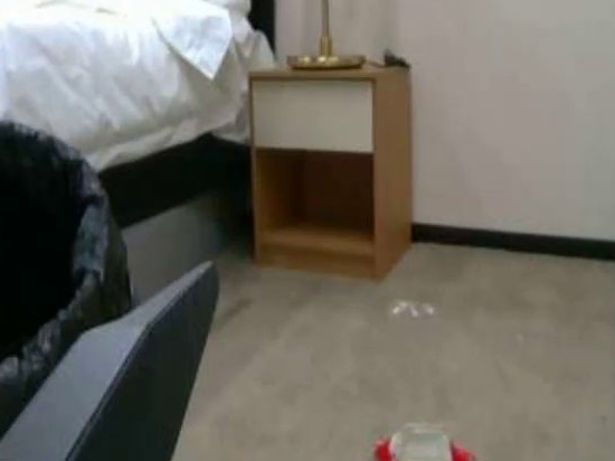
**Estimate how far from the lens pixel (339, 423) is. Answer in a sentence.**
From the viewpoint of this photo, pixel (339, 423) is 1.00 m away.

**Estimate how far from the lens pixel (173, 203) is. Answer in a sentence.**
From the viewpoint of this photo, pixel (173, 203) is 1.49 m away.

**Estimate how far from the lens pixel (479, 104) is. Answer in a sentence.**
From the viewpoint of this photo, pixel (479, 104) is 1.63 m away.

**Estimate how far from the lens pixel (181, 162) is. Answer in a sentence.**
From the viewpoint of this photo, pixel (181, 162) is 1.51 m away.

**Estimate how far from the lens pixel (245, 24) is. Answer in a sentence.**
From the viewpoint of this photo, pixel (245, 24) is 1.76 m away.

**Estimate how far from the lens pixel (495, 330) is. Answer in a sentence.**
From the viewpoint of this photo, pixel (495, 330) is 1.24 m away.

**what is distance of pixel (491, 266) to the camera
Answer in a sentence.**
Pixel (491, 266) sits 1.57 m from the camera.

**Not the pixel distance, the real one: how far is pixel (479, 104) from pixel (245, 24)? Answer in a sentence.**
As the crow flies, pixel (479, 104) to pixel (245, 24) is 0.75 m.

